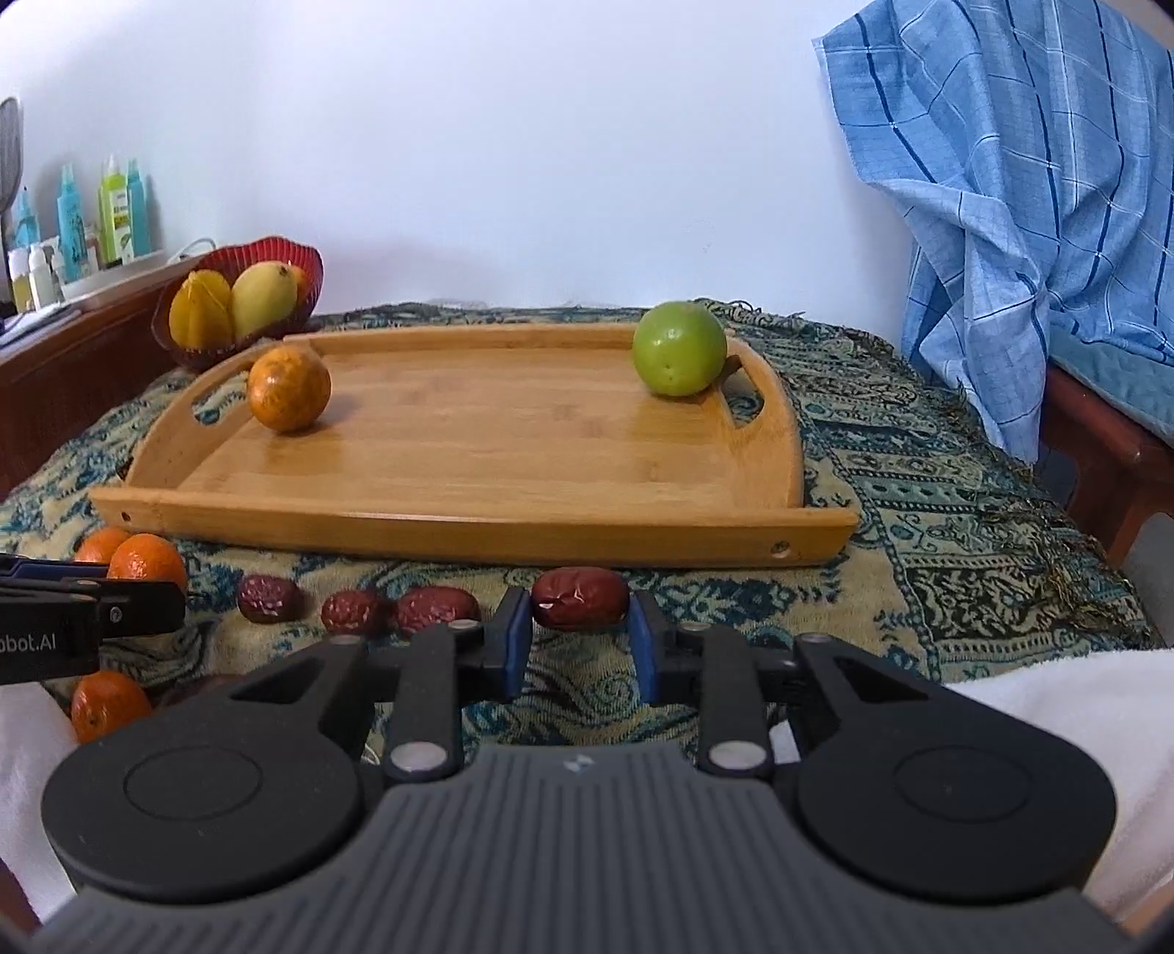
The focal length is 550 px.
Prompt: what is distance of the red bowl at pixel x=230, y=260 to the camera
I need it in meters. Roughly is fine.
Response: ~0.57 meters

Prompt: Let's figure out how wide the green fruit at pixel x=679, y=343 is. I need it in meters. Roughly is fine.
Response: ~0.06 meters

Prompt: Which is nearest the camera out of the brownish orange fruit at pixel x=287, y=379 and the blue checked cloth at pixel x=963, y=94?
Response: the brownish orange fruit

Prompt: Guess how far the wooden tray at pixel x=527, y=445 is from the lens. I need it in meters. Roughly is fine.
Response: ~0.28 meters

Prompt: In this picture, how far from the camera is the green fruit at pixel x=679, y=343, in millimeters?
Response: ~306 millimeters

